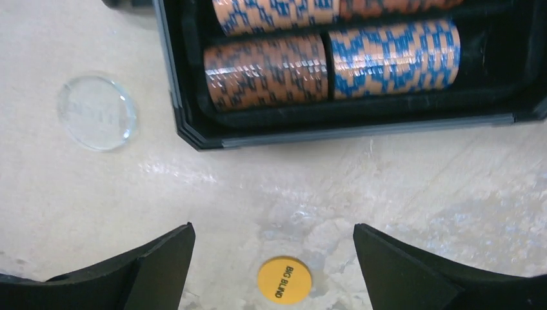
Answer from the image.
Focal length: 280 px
Prompt: distance from point 322,234 to point 385,177 (cm)? Roughly is fine.
Response: 7 cm

Prompt: what depth is point 356,205 at
In cm, please. Roughly is fine.
Response: 22 cm

Prompt: I'd like the distance from the camera to point 487,73. In cm, please. Roughly is fine.
Response: 18 cm

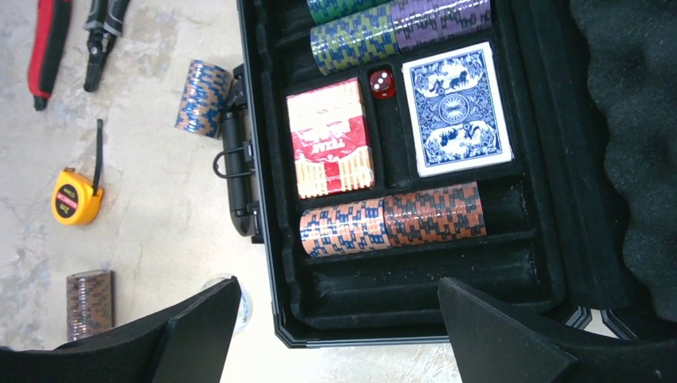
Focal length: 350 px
Prompt: distance from point 541,104 to point 176,152 (cm)? Roughly is fine.
Response: 35 cm

Prompt: what depth is point 176,152 at
In cm, please. Roughly is fine.
Response: 38 cm

Prompt: I'd like the distance from the camera to point 530,198. In cm, please. Roughly is fine.
Response: 24 cm

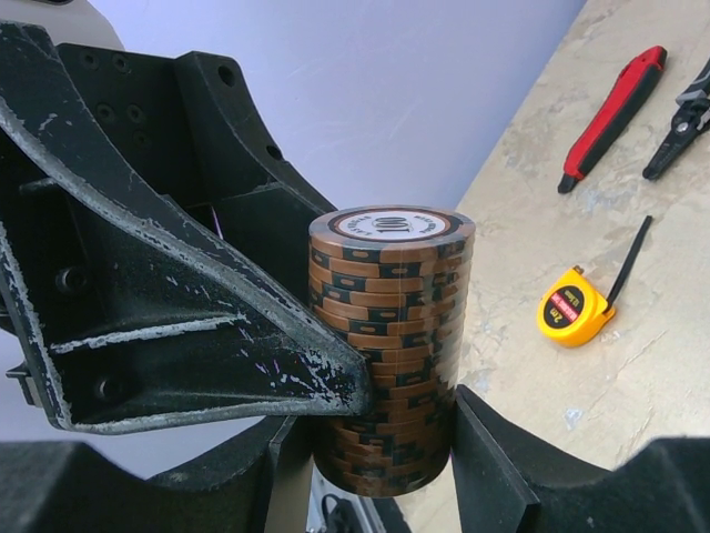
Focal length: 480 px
Prompt: distance from point 138,403 to point 707,230 (cm)? Roughly is fine.
Response: 38 cm

Prompt: what depth is point 234,471 at
In cm, please. Roughly is fine.
Response: 8 cm

Prompt: I'd like the distance from the camera to point 282,43. In cm, please. Roughly is fine.
Response: 58 cm

